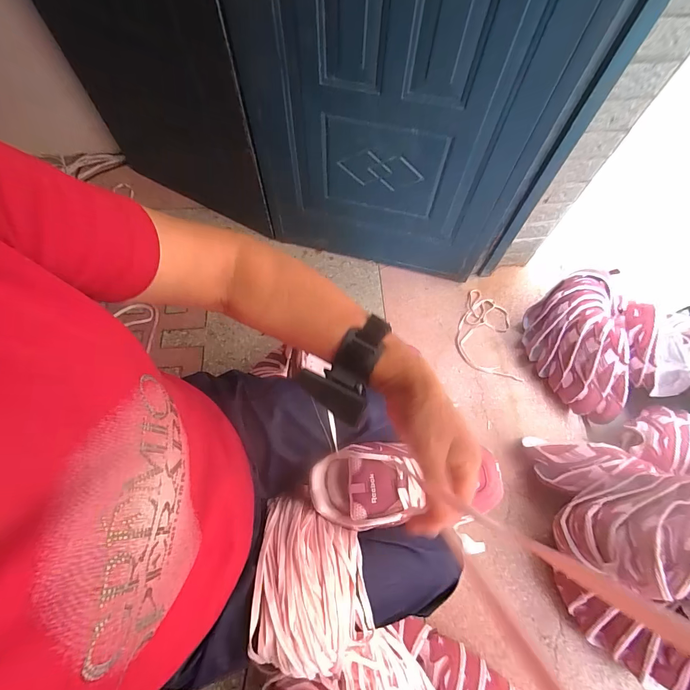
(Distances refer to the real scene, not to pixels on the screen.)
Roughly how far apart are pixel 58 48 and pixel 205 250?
170.8cm

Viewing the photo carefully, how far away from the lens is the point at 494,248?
3.523ft

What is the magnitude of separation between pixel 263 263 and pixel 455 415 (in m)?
0.201

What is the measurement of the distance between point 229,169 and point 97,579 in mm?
1643

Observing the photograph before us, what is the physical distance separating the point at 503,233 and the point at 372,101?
517 millimetres

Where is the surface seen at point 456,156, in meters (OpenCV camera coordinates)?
(0.251, -0.424, 0.800)

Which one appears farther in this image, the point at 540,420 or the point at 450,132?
the point at 540,420

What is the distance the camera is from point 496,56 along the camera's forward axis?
2.034 feet

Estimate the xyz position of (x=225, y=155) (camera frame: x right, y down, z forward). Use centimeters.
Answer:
(-49.9, -78.9, 148.2)

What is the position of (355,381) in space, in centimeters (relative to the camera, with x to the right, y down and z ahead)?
(1.0, 3.3, 32.2)

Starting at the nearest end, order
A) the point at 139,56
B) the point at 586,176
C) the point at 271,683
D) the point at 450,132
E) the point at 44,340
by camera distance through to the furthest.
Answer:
the point at 44,340 → the point at 271,683 → the point at 450,132 → the point at 586,176 → the point at 139,56

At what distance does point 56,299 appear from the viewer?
0.199m

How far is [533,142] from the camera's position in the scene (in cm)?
74.6

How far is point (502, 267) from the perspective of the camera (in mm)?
1200

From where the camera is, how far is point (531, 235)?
1099mm

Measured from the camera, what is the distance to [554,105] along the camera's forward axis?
0.674 metres

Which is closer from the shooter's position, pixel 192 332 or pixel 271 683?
pixel 271 683

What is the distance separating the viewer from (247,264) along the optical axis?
30.3 centimetres

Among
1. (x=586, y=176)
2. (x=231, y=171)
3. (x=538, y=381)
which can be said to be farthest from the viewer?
(x=231, y=171)

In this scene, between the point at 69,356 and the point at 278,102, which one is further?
the point at 278,102

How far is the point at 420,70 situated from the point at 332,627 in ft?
2.888

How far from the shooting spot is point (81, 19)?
3.666ft

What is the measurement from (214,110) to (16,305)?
4.897 ft
